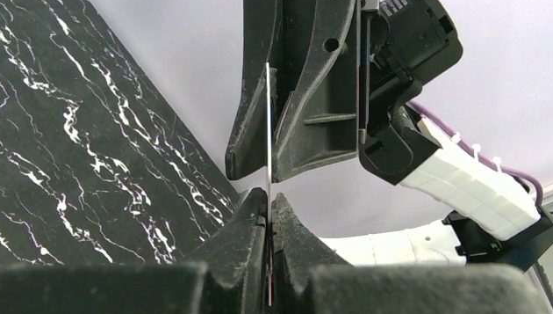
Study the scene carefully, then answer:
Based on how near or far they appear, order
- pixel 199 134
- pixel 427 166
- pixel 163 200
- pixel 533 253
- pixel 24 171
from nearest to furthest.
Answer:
pixel 427 166, pixel 24 171, pixel 533 253, pixel 163 200, pixel 199 134

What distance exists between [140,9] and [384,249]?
1.881 feet

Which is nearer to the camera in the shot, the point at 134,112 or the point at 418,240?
the point at 418,240

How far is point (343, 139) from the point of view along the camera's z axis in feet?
0.69

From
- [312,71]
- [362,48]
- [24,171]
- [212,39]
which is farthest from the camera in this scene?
[212,39]

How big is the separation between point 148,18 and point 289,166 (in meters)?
0.62

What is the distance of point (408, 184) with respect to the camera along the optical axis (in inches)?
14.59

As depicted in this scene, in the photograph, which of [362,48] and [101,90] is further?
[101,90]

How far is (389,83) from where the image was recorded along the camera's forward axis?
0.31 meters

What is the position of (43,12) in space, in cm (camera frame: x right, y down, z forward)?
(-33.0, -20.4, 52.8)

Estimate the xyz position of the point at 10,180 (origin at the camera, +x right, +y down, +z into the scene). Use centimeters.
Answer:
(-26.1, 2.3, 36.7)

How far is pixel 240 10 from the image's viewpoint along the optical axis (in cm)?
65.3

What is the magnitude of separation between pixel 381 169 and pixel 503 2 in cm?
44.8

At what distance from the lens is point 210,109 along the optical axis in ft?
2.40

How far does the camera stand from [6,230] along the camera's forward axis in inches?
13.43

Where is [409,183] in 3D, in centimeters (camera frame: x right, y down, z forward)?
(13.0, 2.6, 37.1)

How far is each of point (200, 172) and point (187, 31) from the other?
255 mm

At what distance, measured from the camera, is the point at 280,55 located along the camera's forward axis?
0.728ft

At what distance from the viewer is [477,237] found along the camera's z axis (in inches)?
18.24

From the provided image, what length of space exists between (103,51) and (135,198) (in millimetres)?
263

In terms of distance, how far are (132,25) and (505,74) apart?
659mm

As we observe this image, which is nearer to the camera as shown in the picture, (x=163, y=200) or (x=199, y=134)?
(x=163, y=200)

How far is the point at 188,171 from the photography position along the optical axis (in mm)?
643
